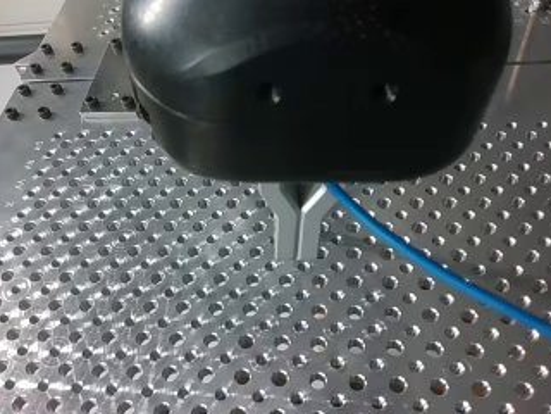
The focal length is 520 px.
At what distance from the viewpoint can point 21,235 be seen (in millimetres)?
354

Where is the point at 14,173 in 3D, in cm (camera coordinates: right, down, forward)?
(-19.8, -2.6, 39.3)

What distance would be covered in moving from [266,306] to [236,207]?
0.078m

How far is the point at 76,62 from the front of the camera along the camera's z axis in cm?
47.6

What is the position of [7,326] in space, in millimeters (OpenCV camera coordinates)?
(-162, 72, 310)

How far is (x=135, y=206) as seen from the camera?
361 mm

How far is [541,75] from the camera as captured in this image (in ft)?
1.332

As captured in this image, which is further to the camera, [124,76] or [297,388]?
[124,76]

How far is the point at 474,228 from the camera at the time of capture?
0.324 meters

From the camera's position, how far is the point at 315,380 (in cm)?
27.9

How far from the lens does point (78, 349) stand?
0.297 m

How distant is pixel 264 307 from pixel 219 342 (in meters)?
0.032

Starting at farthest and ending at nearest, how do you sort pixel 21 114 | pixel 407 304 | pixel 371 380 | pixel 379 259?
pixel 21 114 > pixel 379 259 > pixel 407 304 > pixel 371 380

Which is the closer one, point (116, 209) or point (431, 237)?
point (431, 237)

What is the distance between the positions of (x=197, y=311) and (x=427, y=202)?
16.1 centimetres

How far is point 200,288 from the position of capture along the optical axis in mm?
315

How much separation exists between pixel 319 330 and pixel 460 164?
6.06 inches

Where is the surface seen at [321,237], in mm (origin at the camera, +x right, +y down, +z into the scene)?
(29, 19, 331)

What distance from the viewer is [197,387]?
276 mm

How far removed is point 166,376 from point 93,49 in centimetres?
33.3

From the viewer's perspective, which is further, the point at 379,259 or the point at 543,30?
the point at 543,30

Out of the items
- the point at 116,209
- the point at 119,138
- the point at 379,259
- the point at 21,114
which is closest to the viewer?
the point at 379,259

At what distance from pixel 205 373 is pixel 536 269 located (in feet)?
0.640
